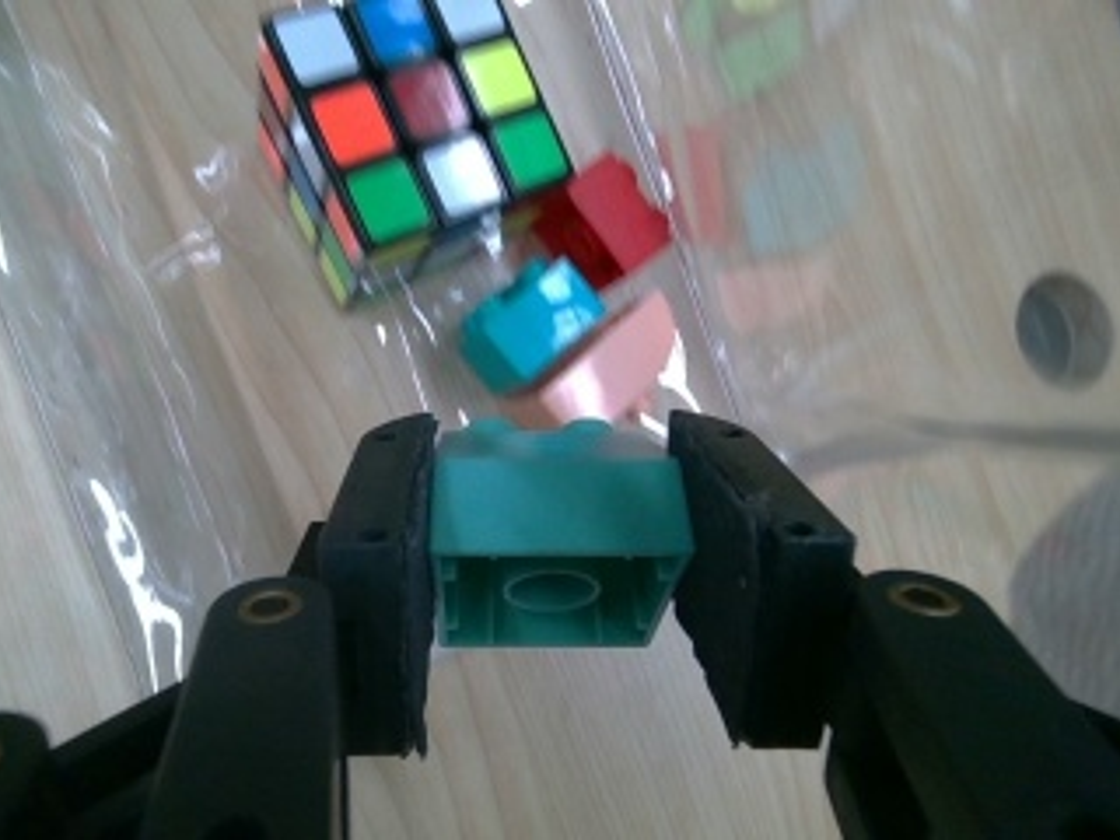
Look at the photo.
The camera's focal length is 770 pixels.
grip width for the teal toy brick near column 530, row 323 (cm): 2.3
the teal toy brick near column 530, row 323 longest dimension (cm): 3.8
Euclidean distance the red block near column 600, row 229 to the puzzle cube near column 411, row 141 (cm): 6.3
